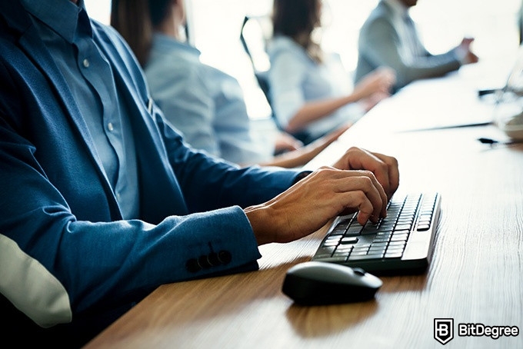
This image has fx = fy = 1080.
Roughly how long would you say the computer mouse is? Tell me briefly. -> Roughly 0.12 meters at its longest.
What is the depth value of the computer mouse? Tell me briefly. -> About 1.27 meters.
